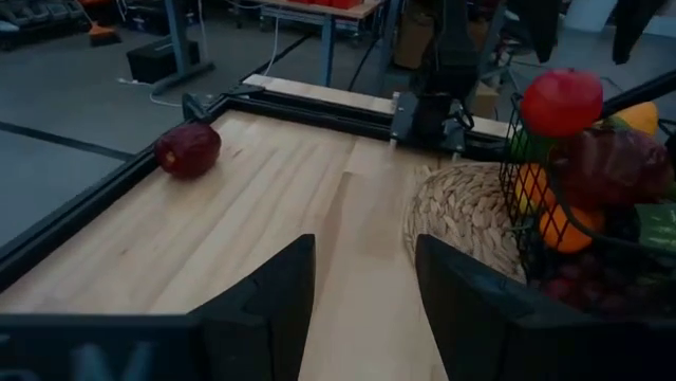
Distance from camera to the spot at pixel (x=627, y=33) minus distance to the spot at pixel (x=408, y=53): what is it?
around -76.9 in

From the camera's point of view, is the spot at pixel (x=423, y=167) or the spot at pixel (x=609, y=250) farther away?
the spot at pixel (x=423, y=167)

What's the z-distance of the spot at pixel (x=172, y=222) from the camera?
around 15.7 in

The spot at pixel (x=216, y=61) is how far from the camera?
around 127.4 in

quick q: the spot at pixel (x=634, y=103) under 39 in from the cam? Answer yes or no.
yes

